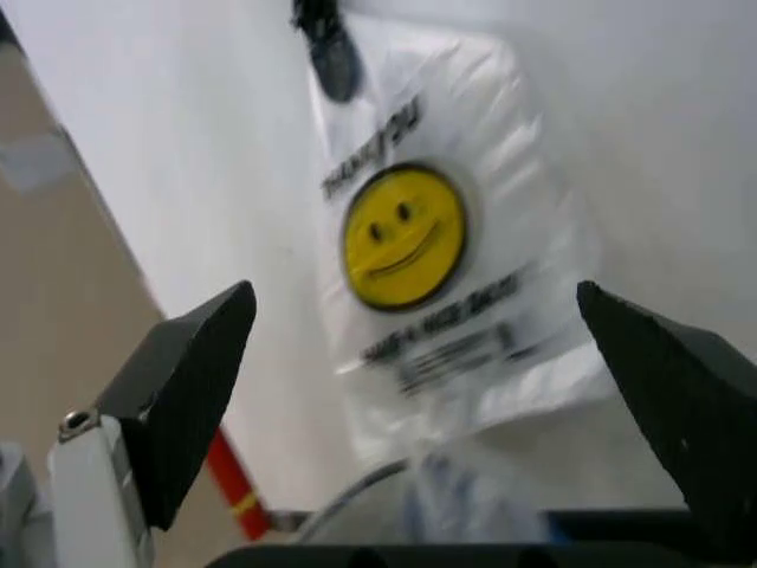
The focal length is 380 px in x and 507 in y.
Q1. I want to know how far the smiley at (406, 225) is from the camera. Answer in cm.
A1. 39.2

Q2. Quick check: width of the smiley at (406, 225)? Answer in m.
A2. 0.136

